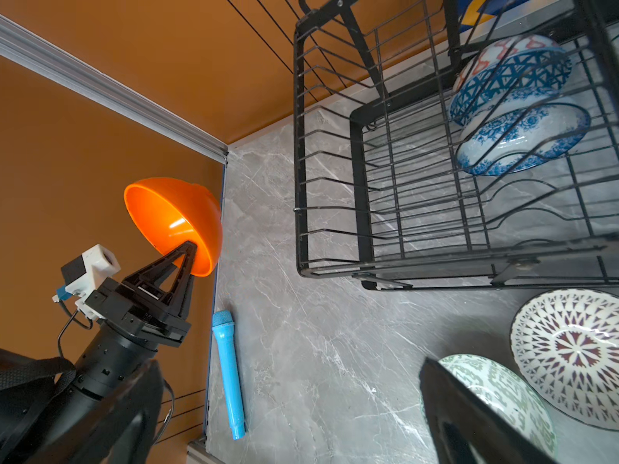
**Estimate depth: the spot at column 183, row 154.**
It's 68.6 cm away.

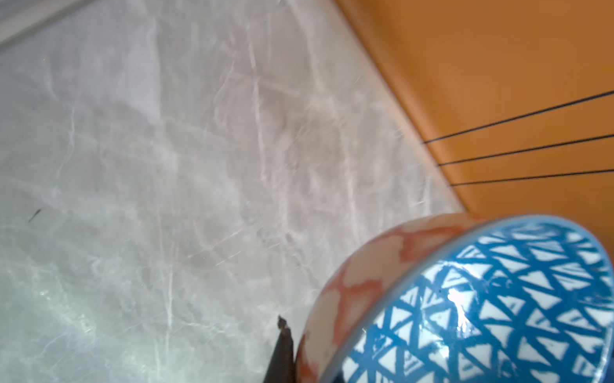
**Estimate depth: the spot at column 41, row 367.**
It's 16.0 cm away.

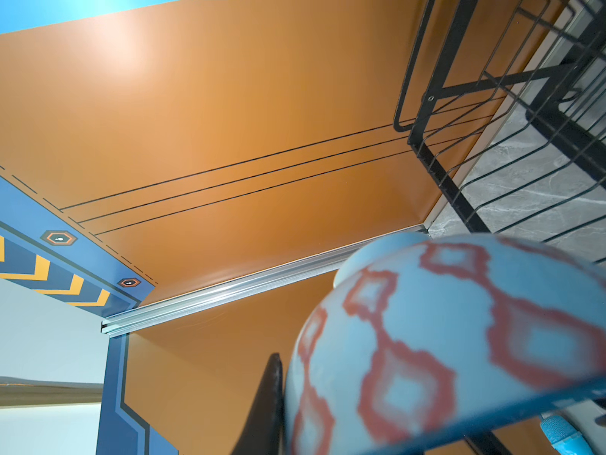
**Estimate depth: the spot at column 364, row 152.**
It's 47.3 cm away.

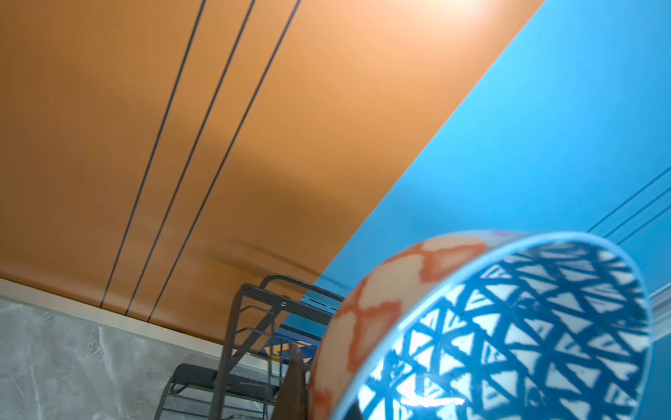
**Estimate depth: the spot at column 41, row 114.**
It's 27.8 cm away.

